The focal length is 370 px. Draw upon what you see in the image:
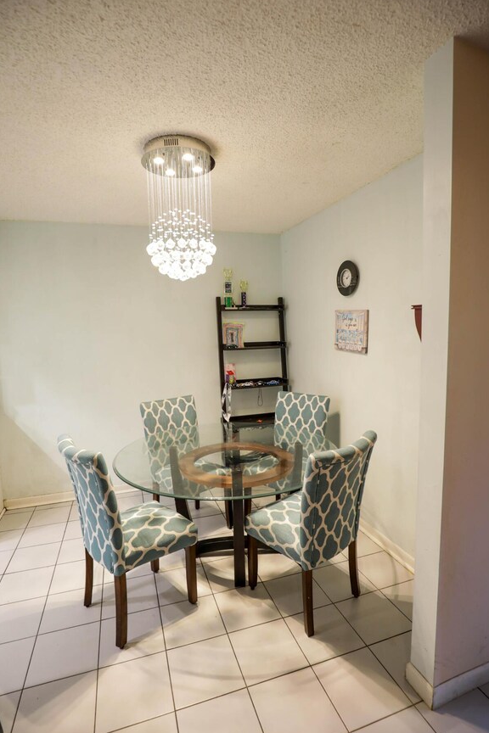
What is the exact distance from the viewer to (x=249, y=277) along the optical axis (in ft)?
12.3

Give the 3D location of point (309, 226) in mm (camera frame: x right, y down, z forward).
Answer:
(575, -1236, 3296)

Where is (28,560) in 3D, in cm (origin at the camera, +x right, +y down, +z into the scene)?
(-149, 134, 251)

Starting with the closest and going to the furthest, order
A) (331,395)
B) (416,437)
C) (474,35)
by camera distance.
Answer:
(474,35) → (416,437) → (331,395)

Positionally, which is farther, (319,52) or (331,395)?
(331,395)

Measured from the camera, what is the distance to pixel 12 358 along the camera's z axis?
10.4 feet

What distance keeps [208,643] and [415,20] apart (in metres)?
2.62

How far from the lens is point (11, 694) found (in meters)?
1.57

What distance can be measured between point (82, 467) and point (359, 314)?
6.77 feet

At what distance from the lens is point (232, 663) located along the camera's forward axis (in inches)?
66.6

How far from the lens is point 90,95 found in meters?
1.46

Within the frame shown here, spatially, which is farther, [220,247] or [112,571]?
[220,247]

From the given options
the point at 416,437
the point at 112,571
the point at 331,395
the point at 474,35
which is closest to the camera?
the point at 474,35

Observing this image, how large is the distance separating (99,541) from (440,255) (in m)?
1.95

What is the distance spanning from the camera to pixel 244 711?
148cm

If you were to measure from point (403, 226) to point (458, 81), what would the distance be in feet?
3.45

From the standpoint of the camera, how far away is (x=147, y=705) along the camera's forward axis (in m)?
1.50

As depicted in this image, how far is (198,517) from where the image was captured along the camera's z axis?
301cm

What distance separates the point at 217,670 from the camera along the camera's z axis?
5.44ft

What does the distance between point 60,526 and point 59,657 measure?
1.36 m

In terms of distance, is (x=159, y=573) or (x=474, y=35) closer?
(x=474, y=35)

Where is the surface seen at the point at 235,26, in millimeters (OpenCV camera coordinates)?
(-28, -1046, 1152)

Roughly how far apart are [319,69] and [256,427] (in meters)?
2.37
